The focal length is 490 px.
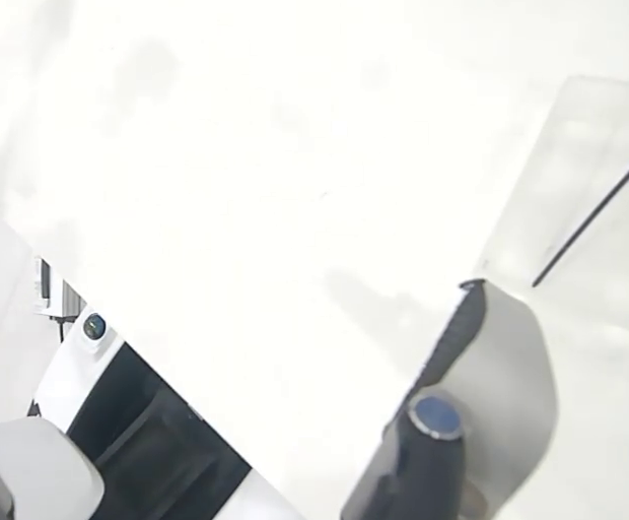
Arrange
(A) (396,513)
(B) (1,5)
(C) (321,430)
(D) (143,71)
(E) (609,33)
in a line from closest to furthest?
1. (A) (396,513)
2. (E) (609,33)
3. (C) (321,430)
4. (D) (143,71)
5. (B) (1,5)

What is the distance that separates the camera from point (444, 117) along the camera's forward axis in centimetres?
28.5

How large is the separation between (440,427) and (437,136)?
0.227m

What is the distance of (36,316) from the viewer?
4.414ft

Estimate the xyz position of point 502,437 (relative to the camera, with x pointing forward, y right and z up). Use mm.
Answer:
(86, 30, -30)

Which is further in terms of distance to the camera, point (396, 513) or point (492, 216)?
point (492, 216)

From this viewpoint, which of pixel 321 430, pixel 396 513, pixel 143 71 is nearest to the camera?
pixel 396 513

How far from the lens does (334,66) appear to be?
30.4 cm

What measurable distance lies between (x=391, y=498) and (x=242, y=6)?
0.332m

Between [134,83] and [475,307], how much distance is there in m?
0.335

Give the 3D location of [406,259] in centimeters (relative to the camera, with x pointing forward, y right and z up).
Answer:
(28.8, 4.9, -0.1)

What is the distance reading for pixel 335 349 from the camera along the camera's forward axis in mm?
297

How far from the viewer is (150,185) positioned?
343 millimetres

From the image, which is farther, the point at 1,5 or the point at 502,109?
the point at 1,5

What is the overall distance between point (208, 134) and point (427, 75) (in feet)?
0.460

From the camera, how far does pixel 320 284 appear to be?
11.85 inches

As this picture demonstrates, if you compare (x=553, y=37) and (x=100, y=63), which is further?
(x=100, y=63)

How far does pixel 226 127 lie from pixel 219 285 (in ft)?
0.364

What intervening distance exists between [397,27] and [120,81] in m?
0.208

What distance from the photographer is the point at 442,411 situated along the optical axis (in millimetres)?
86

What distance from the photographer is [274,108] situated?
315 mm

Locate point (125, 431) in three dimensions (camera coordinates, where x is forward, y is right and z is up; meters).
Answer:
(0.841, -0.371, -0.344)

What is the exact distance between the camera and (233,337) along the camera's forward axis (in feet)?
1.040
